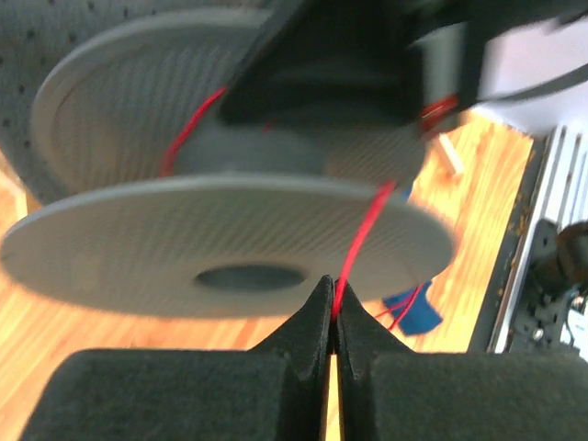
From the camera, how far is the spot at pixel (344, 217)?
13.1 centimeters.
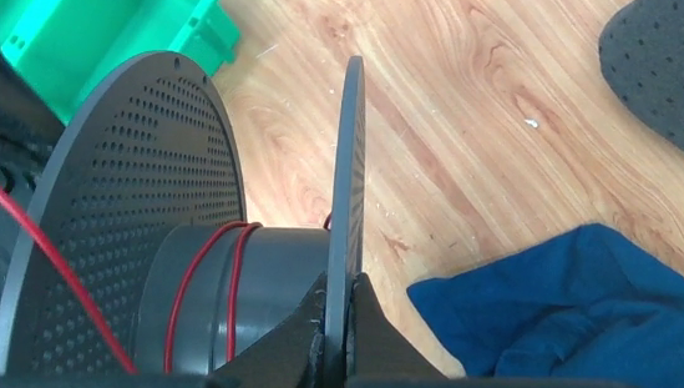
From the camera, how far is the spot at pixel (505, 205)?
43.1 centimeters.
